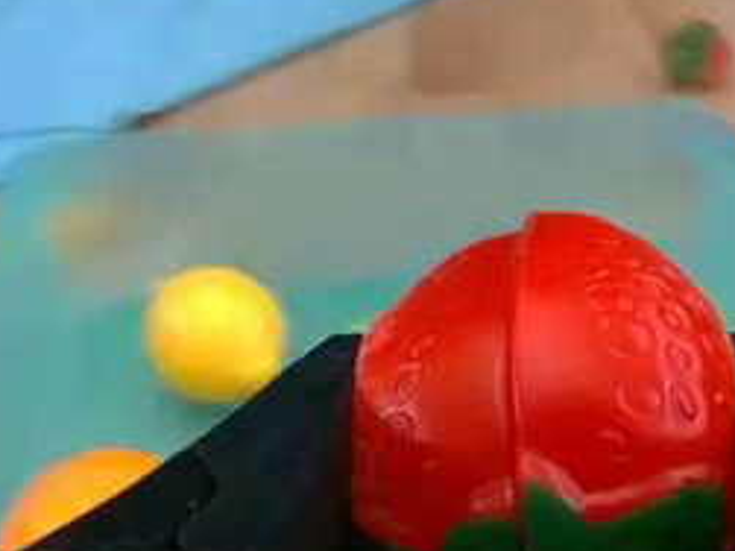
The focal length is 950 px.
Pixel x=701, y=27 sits 0.474 metres from the camera.
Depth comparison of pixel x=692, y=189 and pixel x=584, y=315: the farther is pixel x=692, y=189.
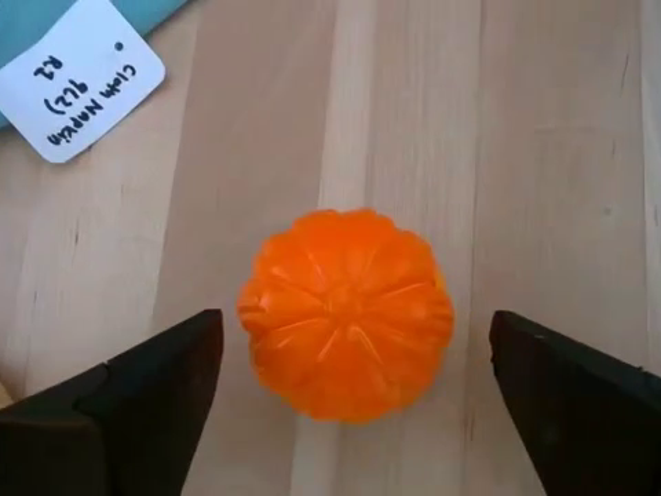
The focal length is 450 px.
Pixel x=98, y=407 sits 0.059 metres from the camera.
